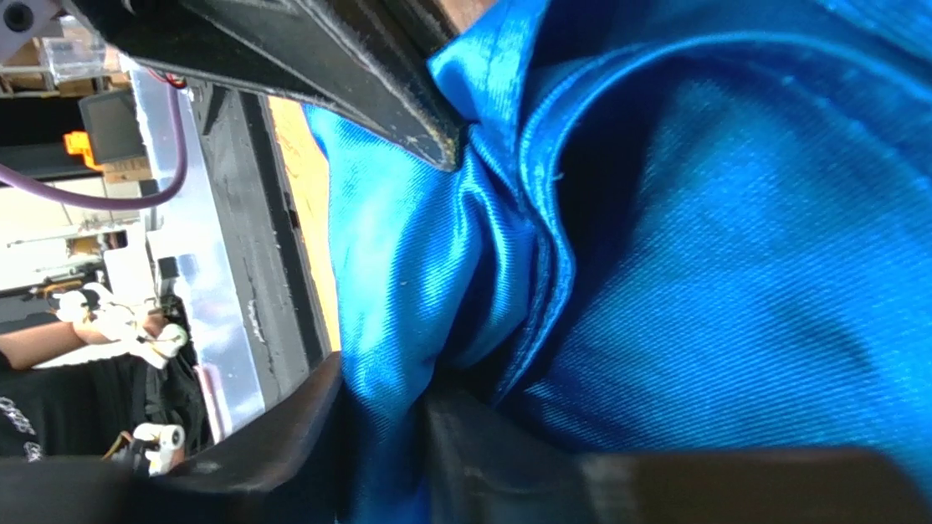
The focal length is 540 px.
State the lateral offset of the cloth at pixel column 657, row 270 with respect to the gripper tips.

right: 4.2 cm

